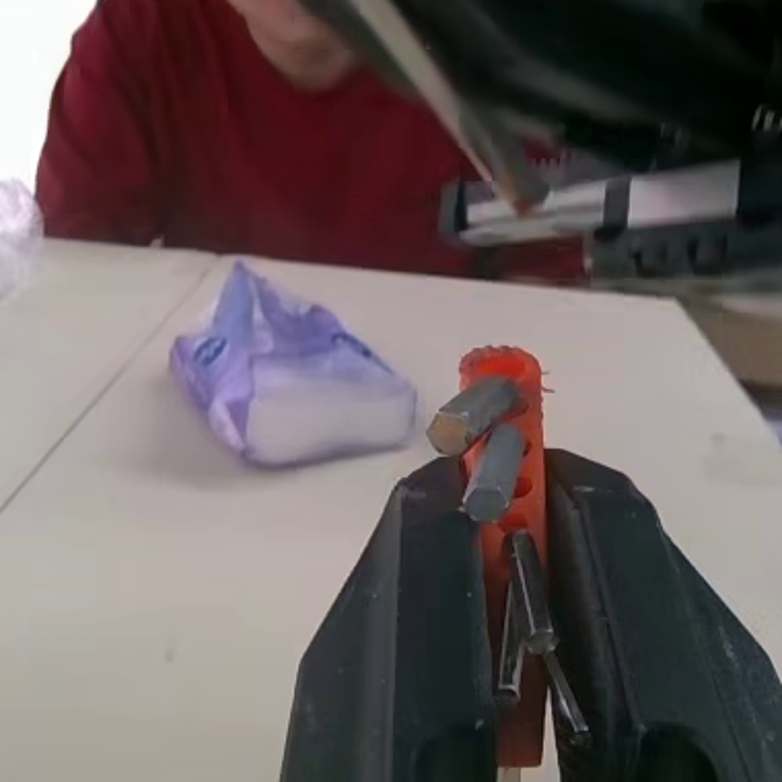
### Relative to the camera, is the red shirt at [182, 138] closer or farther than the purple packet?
Farther

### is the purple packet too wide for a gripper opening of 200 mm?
No

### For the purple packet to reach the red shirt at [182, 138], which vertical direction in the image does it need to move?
Up

